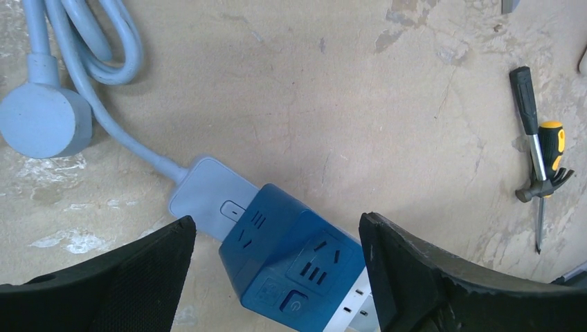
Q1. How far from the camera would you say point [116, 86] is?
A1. Looks like 17.9cm.

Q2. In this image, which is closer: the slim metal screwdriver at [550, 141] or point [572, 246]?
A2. It's the slim metal screwdriver at [550, 141].

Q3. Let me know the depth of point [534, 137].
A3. 35.2cm, roughly.

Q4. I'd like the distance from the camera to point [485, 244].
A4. Roughly 37.7cm.

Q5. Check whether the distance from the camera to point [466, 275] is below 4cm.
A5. no

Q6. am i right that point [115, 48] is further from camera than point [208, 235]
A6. no

